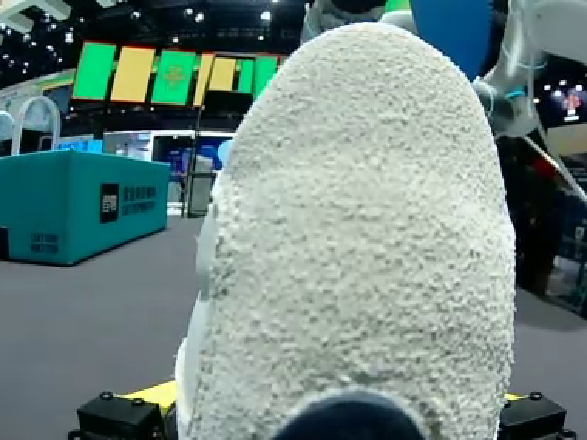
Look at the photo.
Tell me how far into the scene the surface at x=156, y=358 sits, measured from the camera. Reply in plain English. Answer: Depth: 17 centimetres.
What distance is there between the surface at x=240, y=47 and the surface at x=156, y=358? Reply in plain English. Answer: Estimated: 587 centimetres.
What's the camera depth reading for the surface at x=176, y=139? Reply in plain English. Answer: About 502 centimetres from the camera.
